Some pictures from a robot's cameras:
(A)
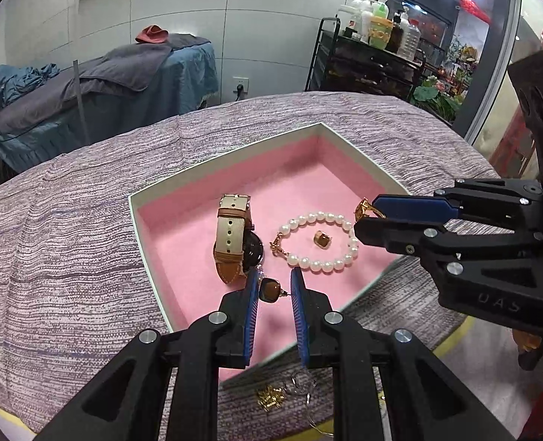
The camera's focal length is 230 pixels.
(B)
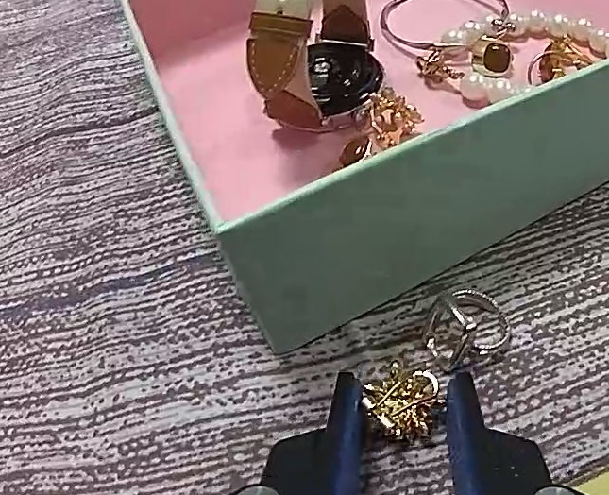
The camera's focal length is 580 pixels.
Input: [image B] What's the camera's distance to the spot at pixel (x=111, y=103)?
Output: 21.2 centimeters
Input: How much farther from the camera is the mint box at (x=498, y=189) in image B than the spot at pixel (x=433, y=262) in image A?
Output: 4.6 centimeters
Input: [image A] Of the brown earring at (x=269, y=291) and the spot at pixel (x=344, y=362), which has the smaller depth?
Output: The spot at pixel (x=344, y=362)
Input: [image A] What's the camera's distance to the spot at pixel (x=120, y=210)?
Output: 20.3 centimeters
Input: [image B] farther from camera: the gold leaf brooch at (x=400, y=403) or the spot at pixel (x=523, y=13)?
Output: The spot at pixel (x=523, y=13)
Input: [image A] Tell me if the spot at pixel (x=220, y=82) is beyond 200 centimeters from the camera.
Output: No
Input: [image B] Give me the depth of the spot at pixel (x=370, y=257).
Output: 12.3 centimeters
